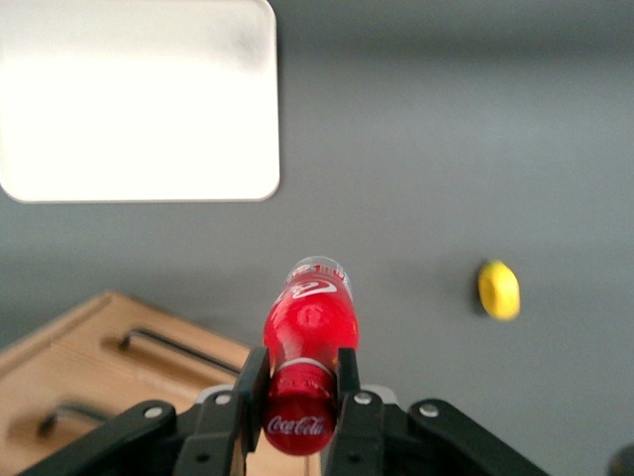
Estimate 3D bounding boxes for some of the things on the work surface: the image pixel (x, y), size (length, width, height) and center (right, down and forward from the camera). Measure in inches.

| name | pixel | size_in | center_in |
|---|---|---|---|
| yellow lemon | [498, 286] | [3.2, 1.8, 2.0] | [10.6, 2.9, 22.4] |

